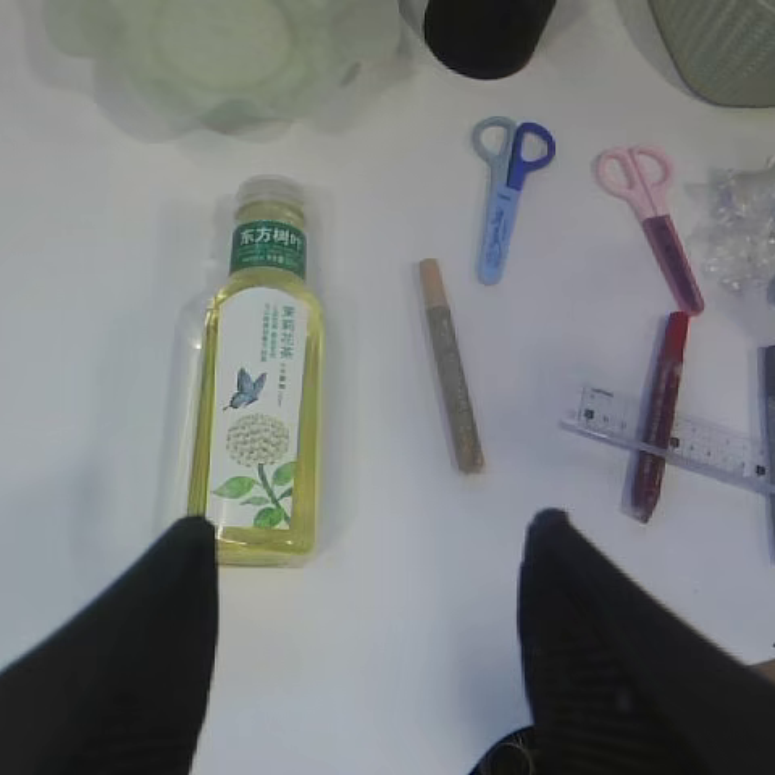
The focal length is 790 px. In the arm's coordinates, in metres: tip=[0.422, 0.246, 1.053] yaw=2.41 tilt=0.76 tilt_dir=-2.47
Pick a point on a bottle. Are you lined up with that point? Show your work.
Bottle: at (255, 448)
Going straight down, the gripper lands at: (271, 641)
Offset right in the image ≈ -0.014 m
Offset up in the image ≈ 0.080 m
Image right, in the arm's axes = (cos(yaw), sin(yaw)) = (cos(2.41), sin(2.41)) = (-0.744, 0.668)
Image up, in the arm's axes = (-sin(yaw), cos(yaw)) = (-0.668, -0.744)
Move = offset right × image right + offset up × image up = -0.014 × (-0.744, 0.668) + 0.080 × (-0.668, -0.744) = (-0.043, -0.069) m
Goal = tip + move = (0.422, 0.246) + (-0.043, -0.069) = (0.379, 0.177) m
Length of the move = √((-0.043)² + (-0.069)²) = 0.081 m
Lined up (within 0.02 m)? 0.081 ≥ 0.02, so no
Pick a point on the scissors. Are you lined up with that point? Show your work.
Scissors: at (511, 170)
Going straight down, the gripper lands at: (271, 641)
Offset right in the image ≈ 0.138 m
Offset up in the image ≈ 0.282 m
Image right, in the arm's axes = (cos(yaw), sin(yaw)) = (cos(2.41), sin(2.41)) = (-0.744, 0.668)
Image up, in the arm's axes = (-sin(yaw), cos(yaw)) = (-0.668, -0.744)
Move = offset right × image right + offset up × image up = 0.138 × (-0.744, 0.668) + 0.282 × (-0.668, -0.744) = (-0.291, -0.118) m
Goal = tip + move = (0.422, 0.246) + (-0.291, -0.118) = (0.131, 0.128) m
Length of the move = √((-0.291)² + (-0.118)²) = 0.314 m
Lined up (within 0.02 m)? 0.314 ≥ 0.02, so no
